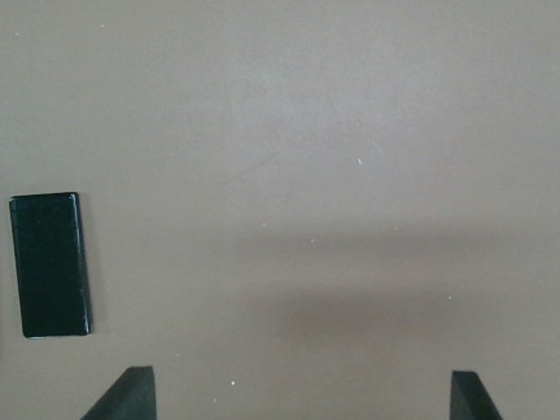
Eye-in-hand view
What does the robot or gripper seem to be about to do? Possibly pick something up
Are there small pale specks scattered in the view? Yes, a few
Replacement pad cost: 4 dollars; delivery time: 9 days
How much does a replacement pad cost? A replacement pad costs 4 dollars.
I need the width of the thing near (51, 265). I'd estimate 7.6 cm.
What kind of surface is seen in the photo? A plain, flat greyish-brown surface
